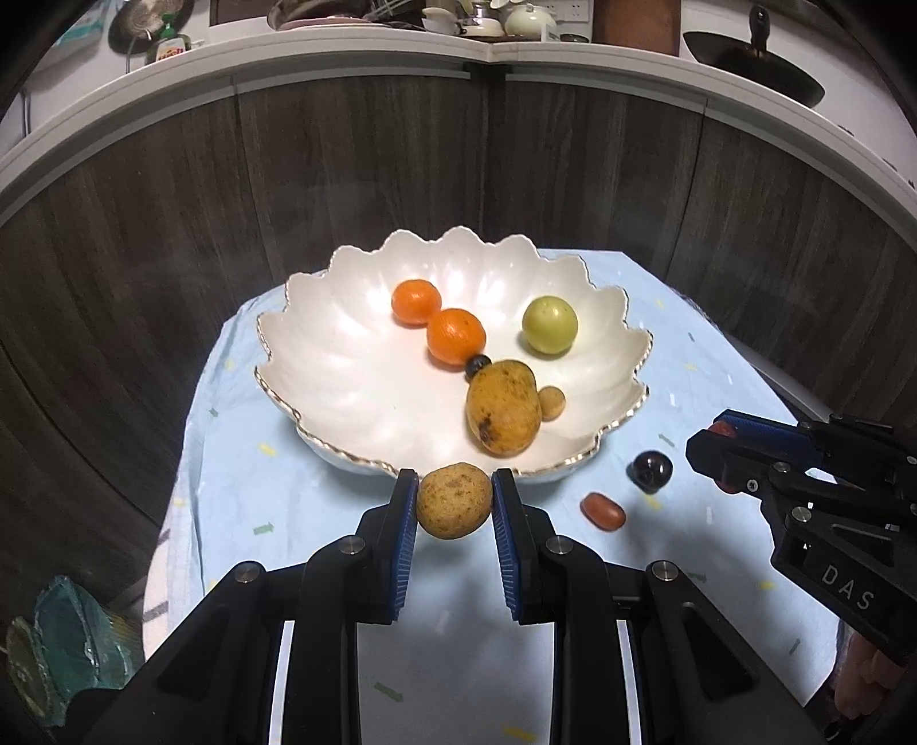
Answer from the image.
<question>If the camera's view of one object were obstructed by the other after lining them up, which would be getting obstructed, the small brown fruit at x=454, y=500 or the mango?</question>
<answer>the mango</answer>
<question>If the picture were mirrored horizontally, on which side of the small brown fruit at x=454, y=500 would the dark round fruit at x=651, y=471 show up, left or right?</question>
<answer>left</answer>
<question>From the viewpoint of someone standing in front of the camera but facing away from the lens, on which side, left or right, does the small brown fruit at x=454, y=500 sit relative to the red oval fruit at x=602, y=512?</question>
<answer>left</answer>
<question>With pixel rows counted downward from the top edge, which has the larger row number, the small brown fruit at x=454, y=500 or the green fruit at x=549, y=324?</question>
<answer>the small brown fruit</answer>
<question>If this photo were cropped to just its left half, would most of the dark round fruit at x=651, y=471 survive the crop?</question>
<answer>no</answer>
